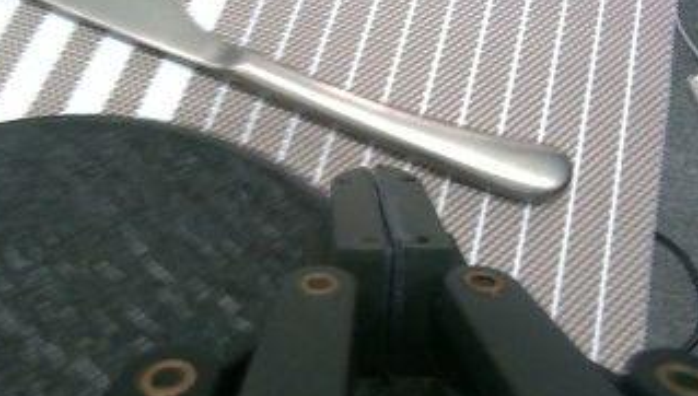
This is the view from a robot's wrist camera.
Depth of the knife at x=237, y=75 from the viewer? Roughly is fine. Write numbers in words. One hundred fifty millimetres.
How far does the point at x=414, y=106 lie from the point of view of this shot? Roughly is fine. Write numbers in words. One hundred fifty-four millimetres.
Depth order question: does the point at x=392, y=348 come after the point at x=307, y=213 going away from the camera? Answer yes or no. No.
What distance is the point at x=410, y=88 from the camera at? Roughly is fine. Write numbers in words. One hundred fifty-five millimetres.
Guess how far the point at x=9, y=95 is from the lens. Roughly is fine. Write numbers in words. One hundred forty-seven millimetres.
